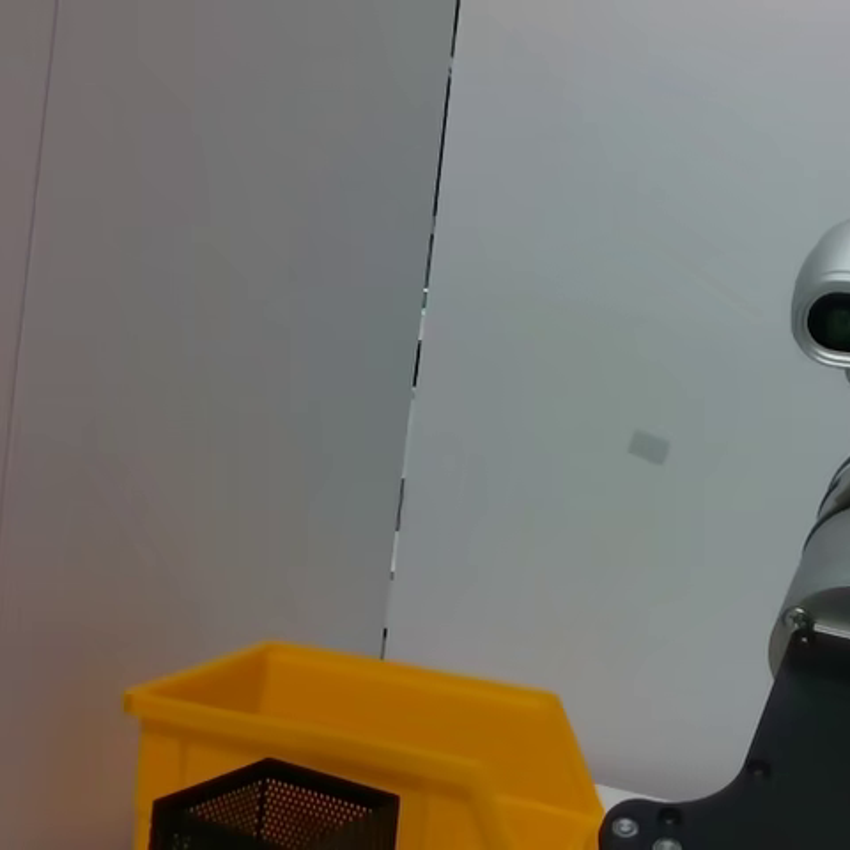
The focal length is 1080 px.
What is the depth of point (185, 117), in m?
0.587
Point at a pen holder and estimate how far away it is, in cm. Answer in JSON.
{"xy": [273, 813], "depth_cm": 47.5}
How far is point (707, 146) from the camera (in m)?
0.809
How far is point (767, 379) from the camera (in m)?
0.807
